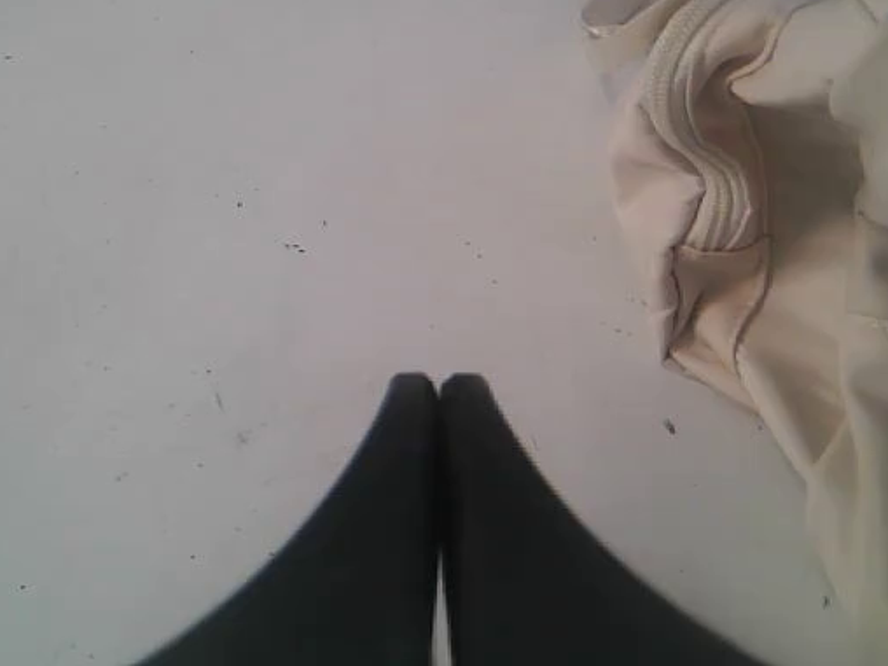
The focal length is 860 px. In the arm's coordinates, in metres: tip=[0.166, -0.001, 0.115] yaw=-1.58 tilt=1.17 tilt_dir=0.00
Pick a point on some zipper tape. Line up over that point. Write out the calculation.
Zipper tape: at (668, 90)
Spot straight below the gripper: below the picture
Error right in the picture ≈ 0.062 m
Error up in the picture ≈ 0.122 m
Picture right, in the arm's axes = (cos(yaw), sin(yaw)) = (cos(-1.58), sin(-1.58)) = (-0.009, -1.000)
Picture up, in the arm's axes = (-sin(yaw), cos(yaw)) = (1.000, -0.009)
Move = error right × picture right + error up × picture up = 0.062 × (-0.009, -1.000) + 0.122 × (1.000, -0.009) = (0.121, -0.063) m
New position = tip + move = (0.166, -0.001) + (0.121, -0.063) = (0.287, -0.064) m
Length of the move = √(0.121² + (-0.063)²) = 0.136 m
Already lined up (within 0.02 m)? 0.136 ≥ 0.02, so no
